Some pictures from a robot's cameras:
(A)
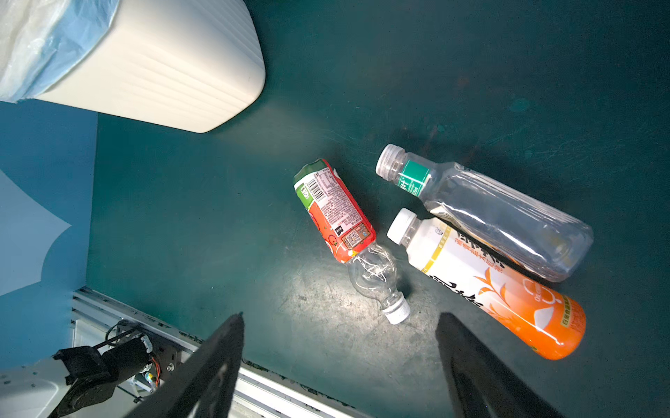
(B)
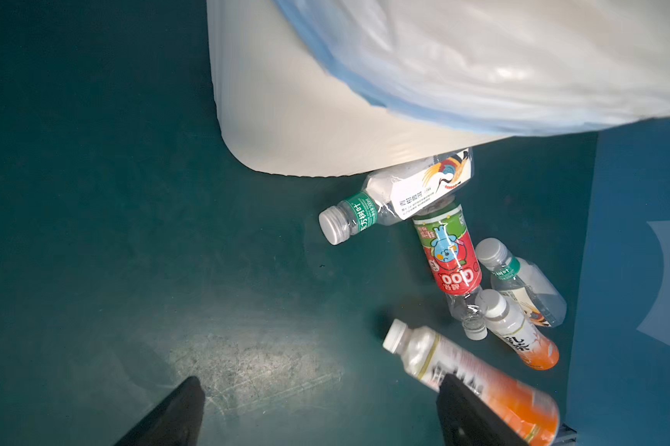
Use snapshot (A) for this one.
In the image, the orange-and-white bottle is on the right.
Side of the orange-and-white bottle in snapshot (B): right.
